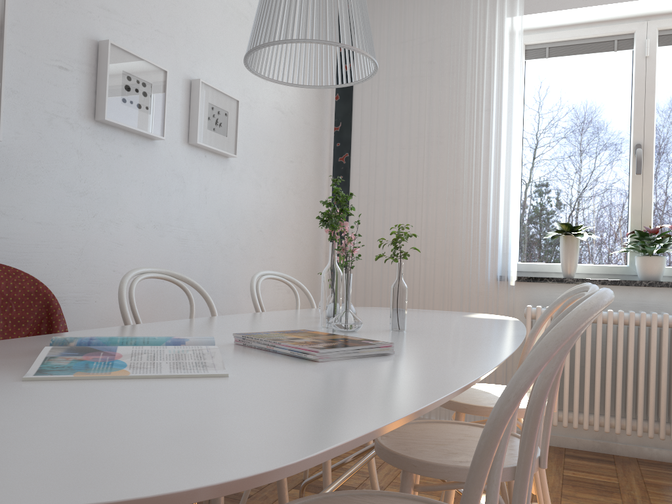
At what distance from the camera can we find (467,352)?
3.92ft

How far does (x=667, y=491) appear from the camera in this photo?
2.59 meters

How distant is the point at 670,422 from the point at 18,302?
2.91 metres

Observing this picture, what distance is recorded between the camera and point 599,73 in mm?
3440

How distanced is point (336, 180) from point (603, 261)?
94.4 inches

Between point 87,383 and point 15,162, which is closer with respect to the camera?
point 87,383

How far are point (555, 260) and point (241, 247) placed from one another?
190 cm

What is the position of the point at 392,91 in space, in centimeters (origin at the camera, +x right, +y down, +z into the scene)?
(35, -105, 359)

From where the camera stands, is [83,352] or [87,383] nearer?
[87,383]

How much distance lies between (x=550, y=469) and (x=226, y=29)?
2600mm

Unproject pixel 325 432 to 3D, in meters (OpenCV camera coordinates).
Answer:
(-0.01, 0.17, 0.56)

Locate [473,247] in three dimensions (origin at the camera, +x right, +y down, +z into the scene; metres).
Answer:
(0.79, -0.08, 3.36)

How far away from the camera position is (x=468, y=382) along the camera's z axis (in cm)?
85

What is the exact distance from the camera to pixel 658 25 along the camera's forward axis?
329 centimetres

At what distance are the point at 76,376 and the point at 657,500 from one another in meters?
2.57

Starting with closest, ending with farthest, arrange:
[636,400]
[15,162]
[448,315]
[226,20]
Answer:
[15,162] → [448,315] → [226,20] → [636,400]

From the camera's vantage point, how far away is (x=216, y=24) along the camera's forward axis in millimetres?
2619

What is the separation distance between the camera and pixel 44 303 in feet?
4.82

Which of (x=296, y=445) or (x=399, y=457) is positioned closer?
(x=296, y=445)

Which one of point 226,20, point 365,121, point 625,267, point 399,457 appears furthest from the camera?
point 365,121

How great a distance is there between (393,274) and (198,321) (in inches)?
81.5

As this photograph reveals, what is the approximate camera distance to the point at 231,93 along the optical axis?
9.01 ft

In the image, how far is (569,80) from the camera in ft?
11.5
